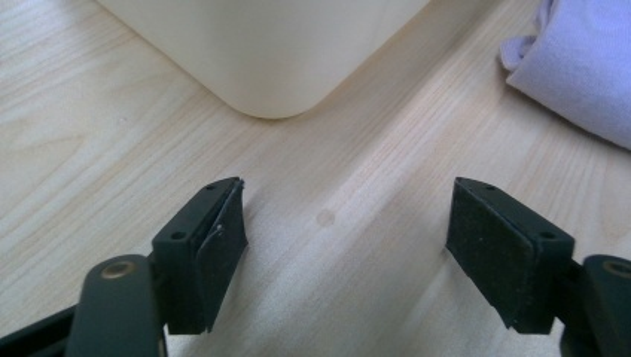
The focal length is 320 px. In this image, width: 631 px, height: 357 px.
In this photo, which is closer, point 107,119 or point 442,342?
point 442,342

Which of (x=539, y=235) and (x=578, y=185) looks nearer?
(x=539, y=235)

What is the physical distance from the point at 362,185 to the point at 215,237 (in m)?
0.06

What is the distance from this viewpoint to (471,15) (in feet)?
0.53

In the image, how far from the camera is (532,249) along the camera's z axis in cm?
6.0

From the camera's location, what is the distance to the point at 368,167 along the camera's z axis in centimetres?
12.0

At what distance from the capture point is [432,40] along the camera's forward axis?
0.15 m

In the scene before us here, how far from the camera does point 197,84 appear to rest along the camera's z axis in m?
0.13

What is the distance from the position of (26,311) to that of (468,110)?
16.7cm

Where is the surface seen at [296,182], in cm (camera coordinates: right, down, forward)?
(-0.7, 0.1, 11.5)

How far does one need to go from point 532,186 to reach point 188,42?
0.13 m

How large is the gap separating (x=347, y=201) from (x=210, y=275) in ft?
0.19

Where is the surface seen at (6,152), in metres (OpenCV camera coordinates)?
(-0.109, -0.009, 0.113)

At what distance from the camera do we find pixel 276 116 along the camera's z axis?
0.12 m

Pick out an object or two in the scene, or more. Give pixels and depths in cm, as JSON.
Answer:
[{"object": "cloth", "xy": [581, 67], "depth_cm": 11.4}]

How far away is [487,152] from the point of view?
4.98 inches

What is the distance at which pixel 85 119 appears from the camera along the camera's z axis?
0.12 metres

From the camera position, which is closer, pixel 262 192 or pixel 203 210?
pixel 203 210
